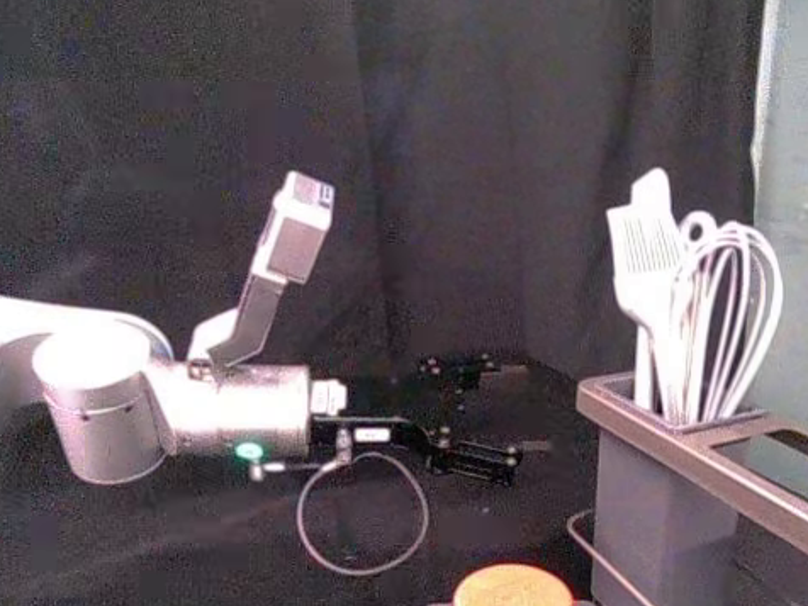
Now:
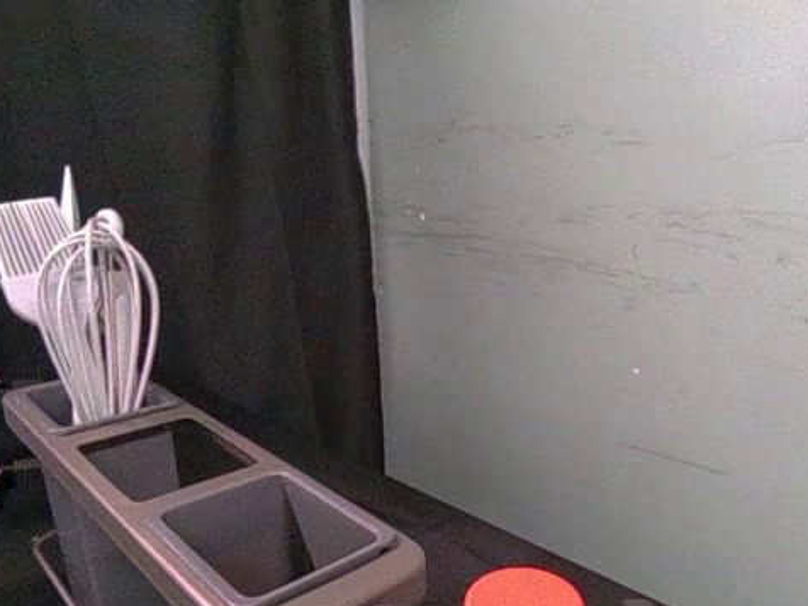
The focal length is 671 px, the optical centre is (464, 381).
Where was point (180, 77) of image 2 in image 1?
[588, 84]
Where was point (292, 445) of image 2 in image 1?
hidden
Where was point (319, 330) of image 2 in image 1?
hidden
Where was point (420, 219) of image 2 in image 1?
out of view
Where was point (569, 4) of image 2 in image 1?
out of view
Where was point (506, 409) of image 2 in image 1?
out of view
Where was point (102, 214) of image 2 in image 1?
[696, 220]
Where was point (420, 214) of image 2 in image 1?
out of view
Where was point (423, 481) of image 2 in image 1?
hidden
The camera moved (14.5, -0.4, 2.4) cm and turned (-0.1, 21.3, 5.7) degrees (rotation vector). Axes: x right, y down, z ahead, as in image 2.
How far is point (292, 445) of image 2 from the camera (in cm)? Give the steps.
Match in image 1: hidden, so can't triangulate
Depth ≈ 66.5 cm
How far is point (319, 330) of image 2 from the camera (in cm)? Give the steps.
Match in image 1: hidden, so can't triangulate
Depth ≈ 94.5 cm
